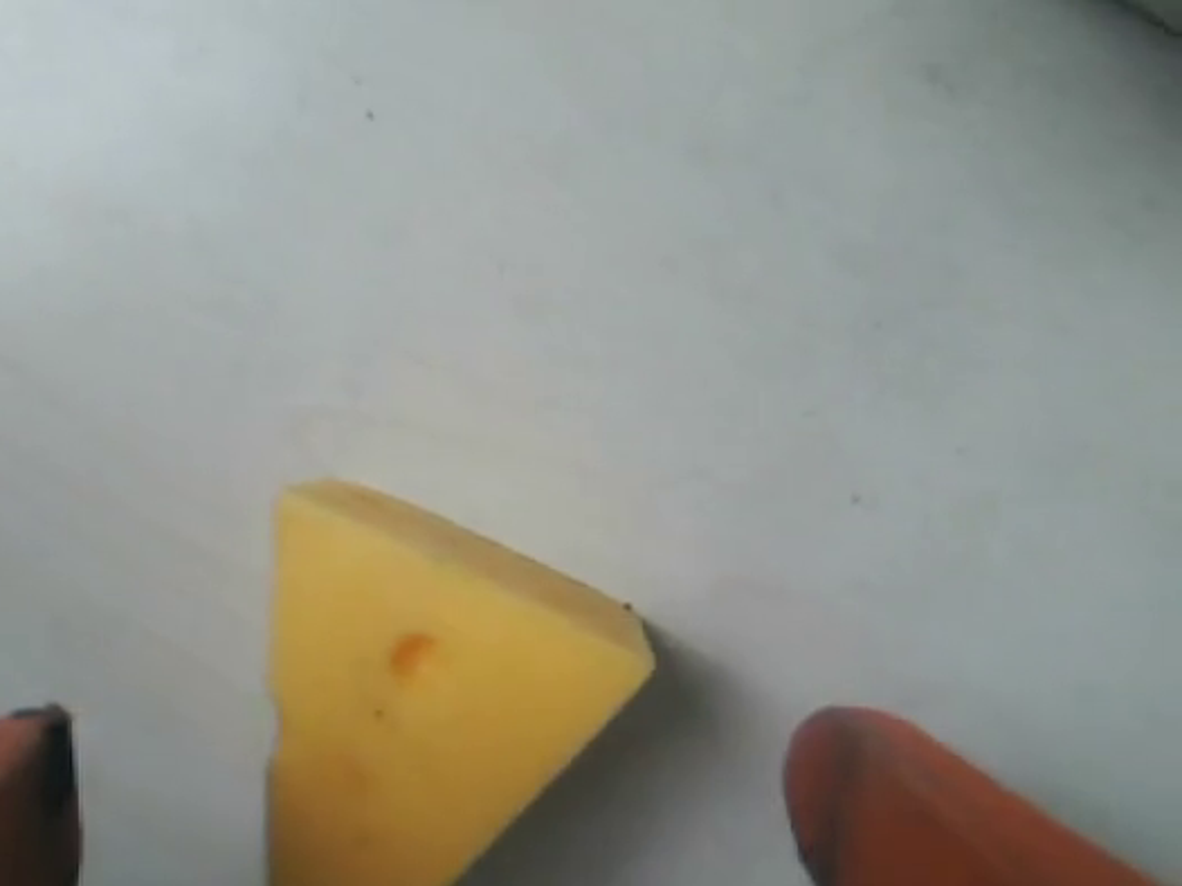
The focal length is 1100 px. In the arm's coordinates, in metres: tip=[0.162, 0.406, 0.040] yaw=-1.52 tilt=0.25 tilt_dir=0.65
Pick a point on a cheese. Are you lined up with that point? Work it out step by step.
Cheese: at (398, 810)
Where the gripper would land: (472, 731)
Gap right in the picture ≈ -0.009 m
Gap up in the picture ≈ -0.011 m
Picture right, in the arm's axes = (cos(yaw), sin(yaw)) = (cos(-1.52), sin(-1.52)) = (0.051, -0.999)
Picture up, in the arm's axes = (-sin(yaw), cos(yaw)) = (0.999, 0.051)
Move = gap right × picture right + gap up × picture up = -0.009 × (0.051, -0.999) + (-0.011) × (0.999, 0.051) = (-0.011, 0.008) m
Target = tip + move = (0.162, 0.406) + (-0.011, 0.008) = (0.151, 0.414) m
Distance to move = √((-0.011)² + 0.008²) = 0.014 m
Lined up (within 0.02 m)? 0.014 < 0.02, so yes
